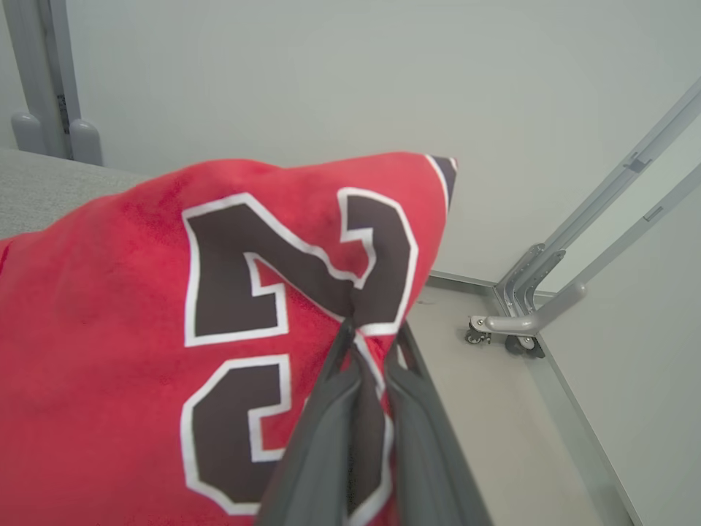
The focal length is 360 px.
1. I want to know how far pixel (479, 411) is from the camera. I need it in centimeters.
73.0 centimeters
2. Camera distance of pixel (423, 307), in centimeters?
88.7 centimeters
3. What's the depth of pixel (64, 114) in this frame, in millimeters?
578 millimeters
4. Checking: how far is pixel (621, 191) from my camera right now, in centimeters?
73.0 centimeters
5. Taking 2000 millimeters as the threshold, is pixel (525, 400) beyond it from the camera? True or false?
false
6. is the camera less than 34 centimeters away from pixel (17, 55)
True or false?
false
